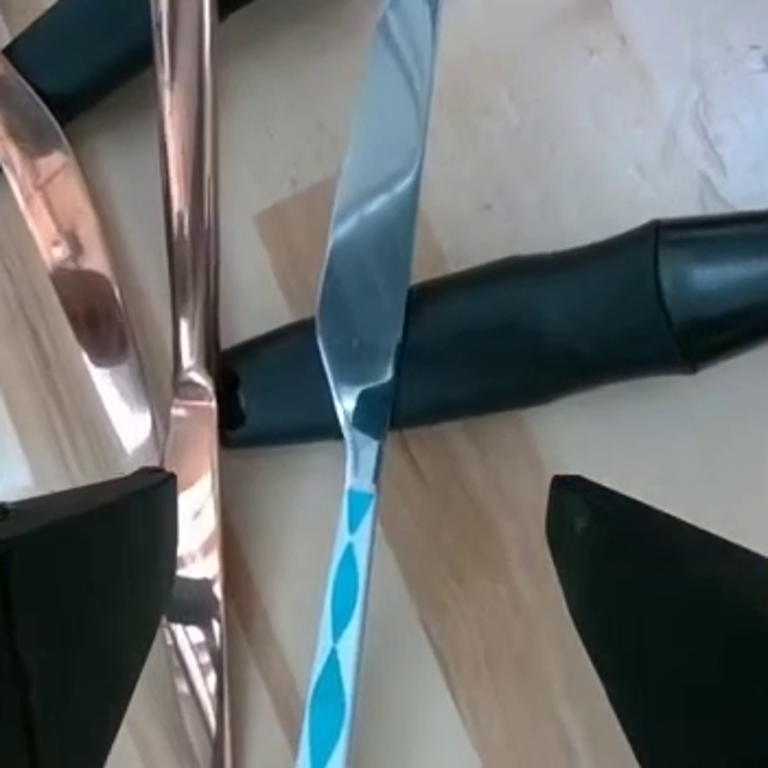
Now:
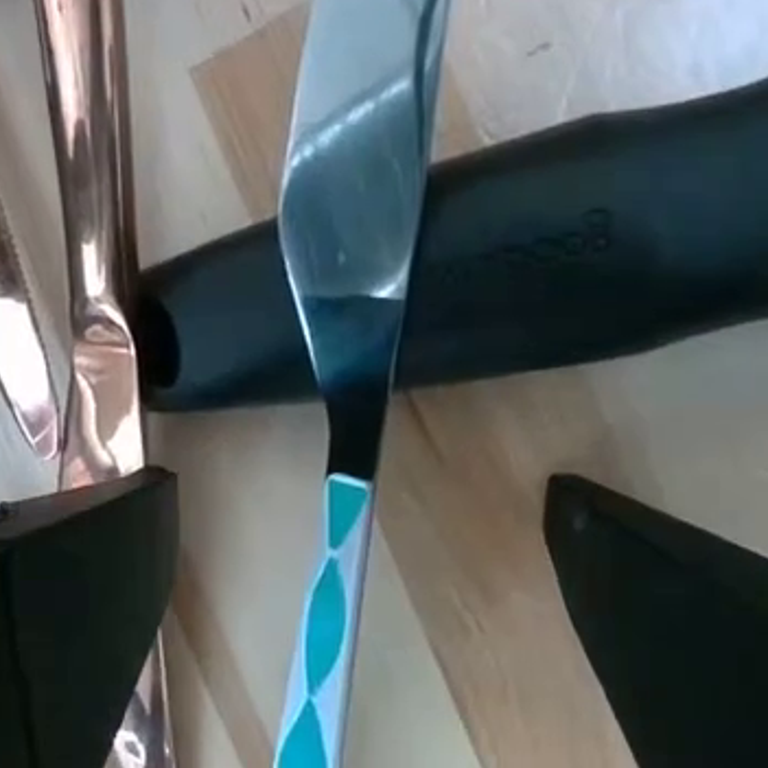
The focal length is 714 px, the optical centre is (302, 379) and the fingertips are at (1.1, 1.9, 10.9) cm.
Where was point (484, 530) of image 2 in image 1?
[459, 535]
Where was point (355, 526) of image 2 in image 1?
[366, 518]
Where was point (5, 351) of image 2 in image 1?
[118, 404]
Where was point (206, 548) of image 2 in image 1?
[261, 551]
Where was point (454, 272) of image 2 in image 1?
[428, 352]
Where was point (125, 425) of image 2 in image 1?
[206, 459]
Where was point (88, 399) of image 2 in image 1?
[179, 440]
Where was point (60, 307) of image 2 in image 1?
[163, 374]
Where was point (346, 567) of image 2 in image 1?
[360, 550]
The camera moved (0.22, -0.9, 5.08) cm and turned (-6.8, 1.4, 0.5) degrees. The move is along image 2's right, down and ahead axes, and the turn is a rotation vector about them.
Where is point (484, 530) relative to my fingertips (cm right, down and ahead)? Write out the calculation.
Match in image 1: (459, 535)
Lens distortion: small
Corrected for the turn = (459, 535) rotated by (6.8, -1.4, -0.5) degrees = (439, 446)
Shift in y = 446 − 530 = -84 px
Pixels from centre = 446 − 379 = 67 px
Depth = (focal length × move down − pixels from centre × move ahead) ÷ shift = (714 × (-0.9) − 67 × 5.08) ÷ (-84) = (-642.6 − 340.36) ÷ (-84) = -982.96 ÷ (-84) = 11.7 cm
Right of the camera = (x − centre x) × depth ÷ focal length = (484 − 302) × 11.7 ÷ 714 = 3.0 cm
Down from the camera = (y − centre y) × depth ÷ focal length = (530 − 379) × 11.7 ÷ 714 = 2.5 cm
Offset = (right, down, depth) − fingertips = (3.0, 2.5, 11.7) − (1.1, 1.9, 10.9) = (1.9, 0.6, 0.8) cm
Would closing now pinch that exact spot? maybe
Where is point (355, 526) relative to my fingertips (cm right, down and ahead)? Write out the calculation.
Match in image 1: (366, 518)
Lens distortion: small
Corrected for the turn = (366, 518) rotated by (6.8, -1.4, -0.5) degrees = (348, 431)
Shift in y = 431 − 526 = -95 px
Pixels from centre = 431 − 379 = 52 px
Depth = (focal length × move down − pixels from centre × move ahead) ÷ shift = (714 × (-0.9) − 52 × 5.08) ÷ (-95) = (-642.6 − 264.16) ÷ (-95) = -906.76 ÷ (-95) = 9.5 cm
Right of the camera = (x − centre x) × depth ÷ focal length = (355 − 302) × 9.5 ÷ 714 = 0.7 cm
Down from the camera = (y − centre y) × depth ÷ focal length = (526 − 379) × 9.5 ÷ 714 = 2.0 cm
Offset = (right, down, depth) − fingertips = (0.7, 2.0, 9.5) − (1.1, 1.9, 10.9) = (-0.4, 0.1, -1.4) cm
Would closing now pinch that exact spot? yes
